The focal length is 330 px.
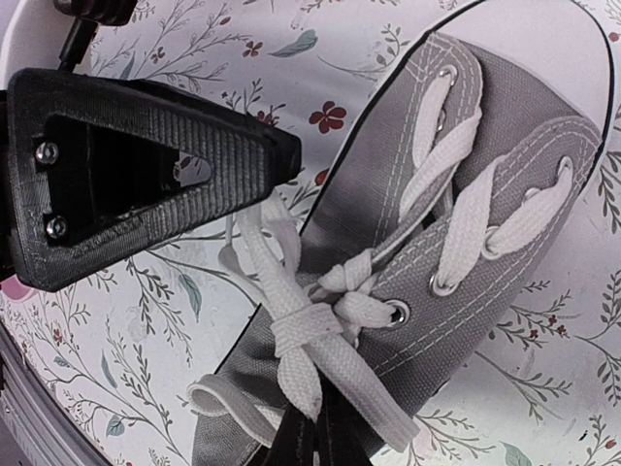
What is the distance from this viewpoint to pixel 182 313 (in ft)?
0.55

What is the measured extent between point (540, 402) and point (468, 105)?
12.5 centimetres

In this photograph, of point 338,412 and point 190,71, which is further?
point 190,71

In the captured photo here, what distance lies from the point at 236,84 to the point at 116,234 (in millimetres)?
124

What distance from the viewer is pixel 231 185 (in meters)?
0.08

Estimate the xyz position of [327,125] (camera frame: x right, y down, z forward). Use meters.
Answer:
(0.007, -0.049, 0.149)

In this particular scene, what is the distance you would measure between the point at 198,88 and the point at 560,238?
0.20 m

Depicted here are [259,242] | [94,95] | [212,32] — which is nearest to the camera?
[94,95]

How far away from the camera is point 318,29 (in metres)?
0.15

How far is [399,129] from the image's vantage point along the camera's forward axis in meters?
0.11

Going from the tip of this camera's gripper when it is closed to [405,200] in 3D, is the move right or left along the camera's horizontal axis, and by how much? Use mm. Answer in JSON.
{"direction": "right", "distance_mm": 24}

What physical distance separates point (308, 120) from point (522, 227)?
0.362 ft

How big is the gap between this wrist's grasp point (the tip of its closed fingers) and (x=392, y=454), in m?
0.07

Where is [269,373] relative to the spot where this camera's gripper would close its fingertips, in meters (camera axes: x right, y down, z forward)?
(-0.016, -0.004, 0.012)

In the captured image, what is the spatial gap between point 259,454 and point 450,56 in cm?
14.8

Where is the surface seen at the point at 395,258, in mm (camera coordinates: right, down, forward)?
(21, 7, 82)

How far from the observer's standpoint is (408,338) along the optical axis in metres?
0.08

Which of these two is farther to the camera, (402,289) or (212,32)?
(212,32)

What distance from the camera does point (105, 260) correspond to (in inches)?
3.06

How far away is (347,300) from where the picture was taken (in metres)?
0.08

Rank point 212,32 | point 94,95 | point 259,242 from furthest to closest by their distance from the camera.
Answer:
point 212,32, point 259,242, point 94,95

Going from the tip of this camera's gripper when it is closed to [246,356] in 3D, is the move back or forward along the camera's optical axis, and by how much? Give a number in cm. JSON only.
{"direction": "forward", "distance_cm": 2.0}

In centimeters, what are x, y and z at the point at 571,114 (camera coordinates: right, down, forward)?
(7.8, -3.5, 7.4)

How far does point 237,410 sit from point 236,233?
0.290ft

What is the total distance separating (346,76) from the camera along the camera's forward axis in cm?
14.8

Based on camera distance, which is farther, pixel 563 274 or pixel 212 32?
pixel 212 32

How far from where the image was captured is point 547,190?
7.1 centimetres
